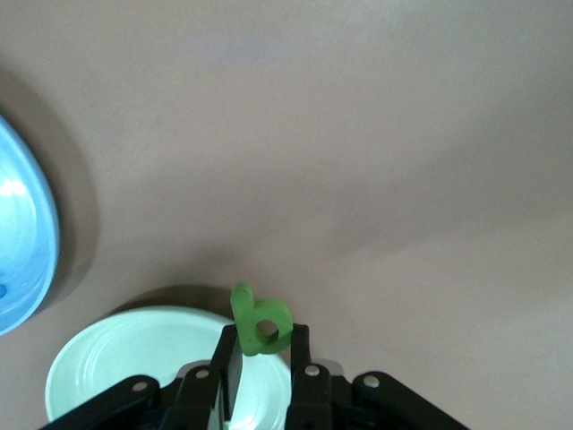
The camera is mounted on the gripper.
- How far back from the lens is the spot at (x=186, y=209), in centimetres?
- Approx. 23.4 cm
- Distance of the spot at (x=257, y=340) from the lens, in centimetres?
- Approx. 14.2 cm
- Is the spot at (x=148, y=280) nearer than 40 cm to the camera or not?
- Yes
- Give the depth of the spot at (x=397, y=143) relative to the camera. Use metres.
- Approx. 0.216 m
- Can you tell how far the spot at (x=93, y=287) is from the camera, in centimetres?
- Approx. 25.6 cm
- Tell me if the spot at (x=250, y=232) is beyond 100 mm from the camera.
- Yes
